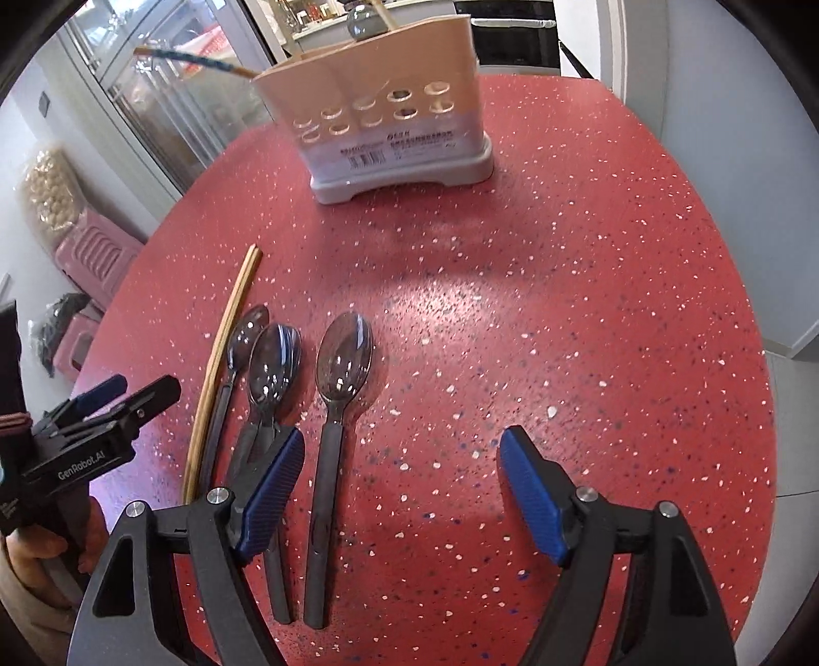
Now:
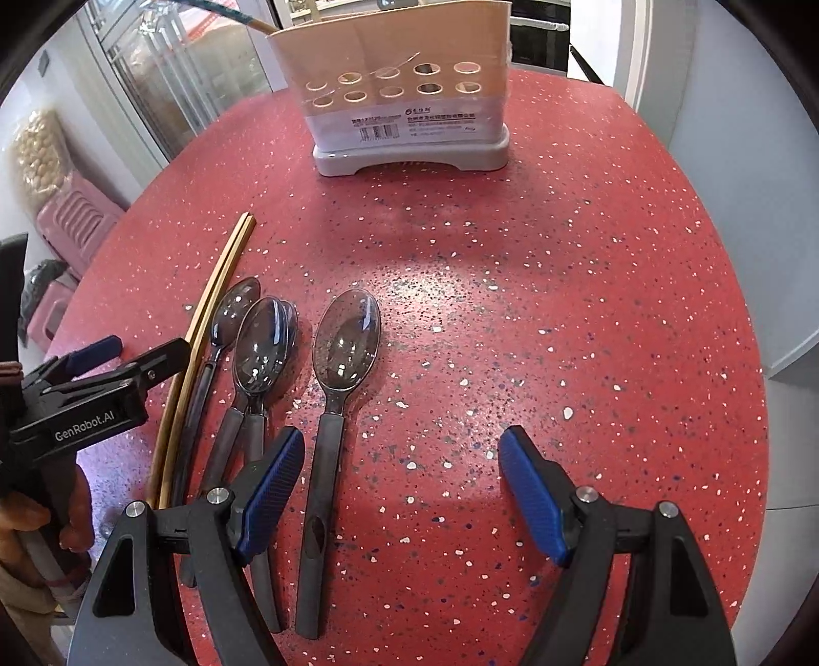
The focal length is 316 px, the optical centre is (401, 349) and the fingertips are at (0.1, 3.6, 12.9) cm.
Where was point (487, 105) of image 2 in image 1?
[462, 121]
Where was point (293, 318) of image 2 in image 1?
[297, 340]
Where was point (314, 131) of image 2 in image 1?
[307, 163]
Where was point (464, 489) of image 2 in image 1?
[452, 487]
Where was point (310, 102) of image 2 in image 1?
[300, 138]
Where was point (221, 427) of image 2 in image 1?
[239, 440]
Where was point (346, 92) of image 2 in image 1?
[331, 125]
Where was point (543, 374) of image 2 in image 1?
[527, 376]
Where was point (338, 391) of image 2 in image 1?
[337, 403]
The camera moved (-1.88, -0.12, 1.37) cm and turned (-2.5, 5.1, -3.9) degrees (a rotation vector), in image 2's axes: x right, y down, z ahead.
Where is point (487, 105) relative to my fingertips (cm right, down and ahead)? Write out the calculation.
Same point in image 1: (462, 121)
Lens distortion: too large to triangulate
Estimated depth ~ 15.9 cm
Right of the camera ~ 5.8 cm
Down from the camera ~ -16.4 cm
From the fingertips = (right, down, depth) - fingertips = (5.8, -16.4, 15.9) - (0.1, 3.6, 12.9) = (5.7, -20.0, 3.0) cm
Between the fingers? no
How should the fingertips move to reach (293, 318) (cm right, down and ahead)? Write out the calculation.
Same point in image 1: (297, 340)
Lens distortion: small
Corrected for the turn = (297, 340) rotated by (2.5, -5.1, 3.9) degrees = (266, 317)
Parallax in x = 266 - 293 = -27 px
Pixels from centre = 266 - 401 = -135 px
Depth = (focal length * move right - pixels from centre * move ahead) / parallax = (316 * (-1.88) - (-135) * 1.37) / (-27) = (-594.08 - (-184.95)) / (-27) = -409.13 / (-27) = 15.2 cm
Right of the camera ~ -5.4 cm
Down from the camera ~ -1.6 cm
From the fingertips = (right, down, depth) - fingertips = (-5.4, -1.6, 15.2) - (0.1, 3.6, 12.9) = (-5.5, -5.2, 2.3) cm
Between the fingers? no
